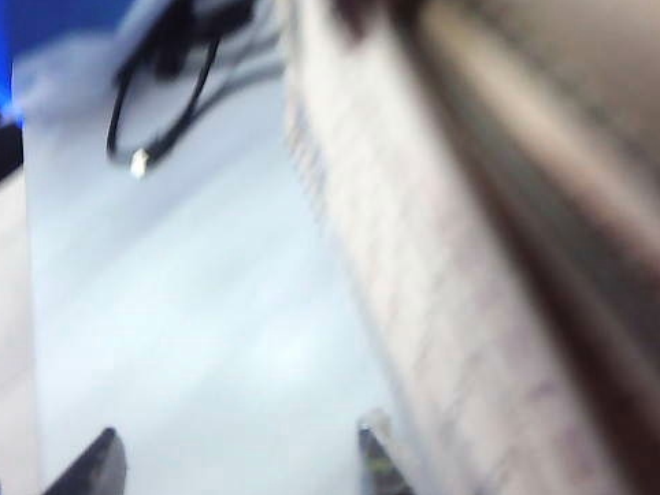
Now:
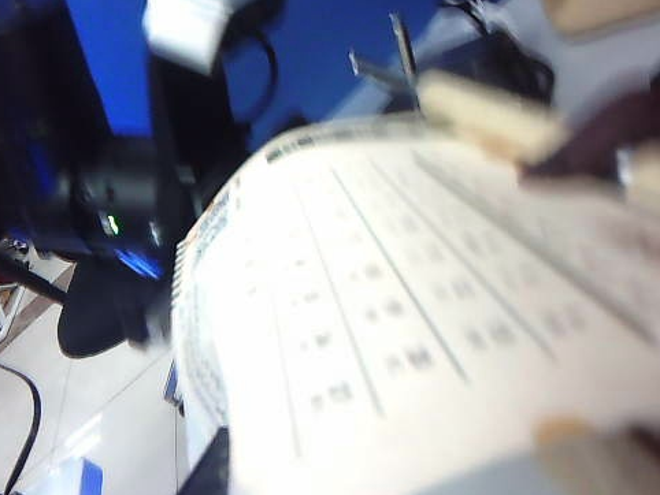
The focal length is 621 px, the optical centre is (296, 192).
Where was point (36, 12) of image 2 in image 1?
moved
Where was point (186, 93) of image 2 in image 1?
moved
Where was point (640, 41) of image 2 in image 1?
out of view
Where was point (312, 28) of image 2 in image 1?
out of view
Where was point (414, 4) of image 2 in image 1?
out of view
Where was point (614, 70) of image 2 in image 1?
out of view
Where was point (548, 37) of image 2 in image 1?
out of view
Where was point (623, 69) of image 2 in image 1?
out of view
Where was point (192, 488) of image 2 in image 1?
on the gripper
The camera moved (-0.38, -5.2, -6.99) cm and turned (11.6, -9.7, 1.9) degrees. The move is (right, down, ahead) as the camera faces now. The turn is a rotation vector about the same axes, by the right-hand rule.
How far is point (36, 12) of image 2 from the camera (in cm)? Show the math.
Same point in image 1: it moved, so can't triangulate
Estimated depth ≈ 24.2 cm
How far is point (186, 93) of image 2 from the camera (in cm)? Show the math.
Same point in image 1: it moved, so can't triangulate
Estimated depth ≈ 23.2 cm
